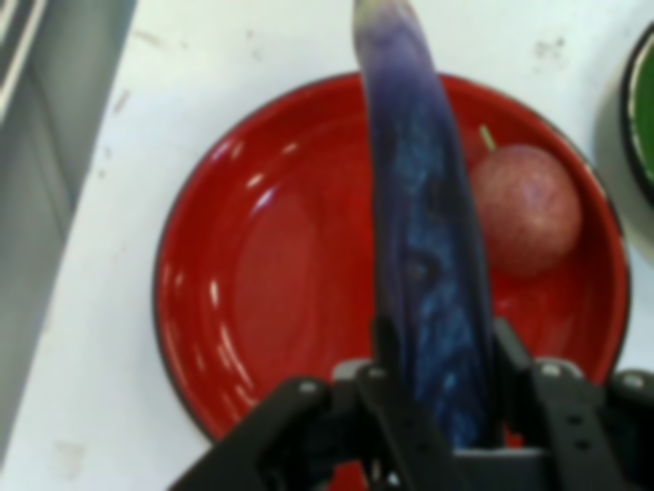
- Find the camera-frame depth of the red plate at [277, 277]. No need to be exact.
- 36 cm.
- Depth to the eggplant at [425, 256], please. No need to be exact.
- 17 cm.
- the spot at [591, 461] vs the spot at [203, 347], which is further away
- The spot at [203, 347].
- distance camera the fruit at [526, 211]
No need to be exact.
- 29 cm.
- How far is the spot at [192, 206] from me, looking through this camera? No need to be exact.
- 35 cm.
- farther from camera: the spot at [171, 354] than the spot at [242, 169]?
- No.
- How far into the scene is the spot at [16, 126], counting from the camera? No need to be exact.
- 54 cm.
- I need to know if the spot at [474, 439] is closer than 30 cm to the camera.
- Yes.
